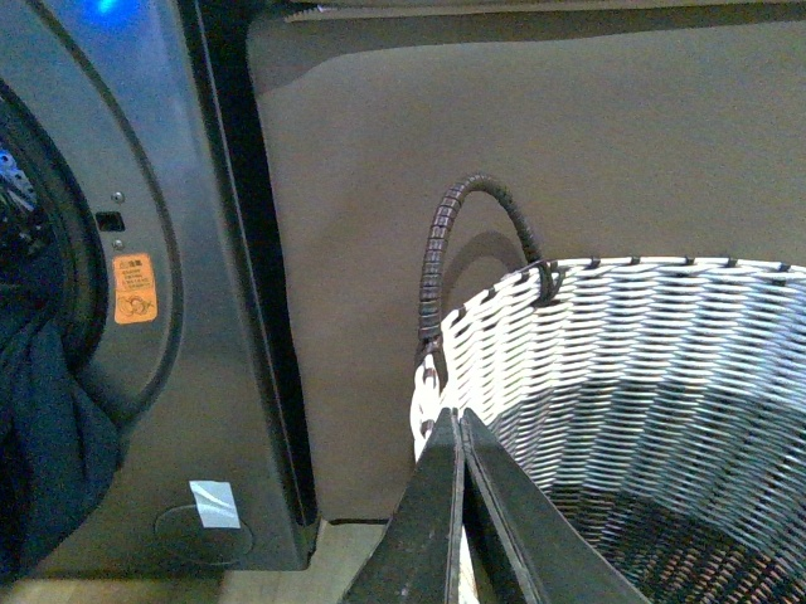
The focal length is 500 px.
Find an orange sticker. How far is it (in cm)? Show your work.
Location: (135, 286)
Edge pixels: (116, 289), (155, 288)
Size in the image = sqrt((155 - 116)^2 + (289 - 288)^2) = 39 px
Physical size ≈ 3.4 cm
Depth = focal length * physical size / size in the image = 500 * 3.4 / 39 = 43.6 cm
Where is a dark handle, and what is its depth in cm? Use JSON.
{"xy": [485, 183], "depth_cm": 31.7}
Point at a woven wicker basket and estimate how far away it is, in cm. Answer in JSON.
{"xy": [639, 383], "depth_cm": 45.8}
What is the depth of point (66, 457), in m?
0.44
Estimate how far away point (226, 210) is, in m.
0.38
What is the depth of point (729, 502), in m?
0.48
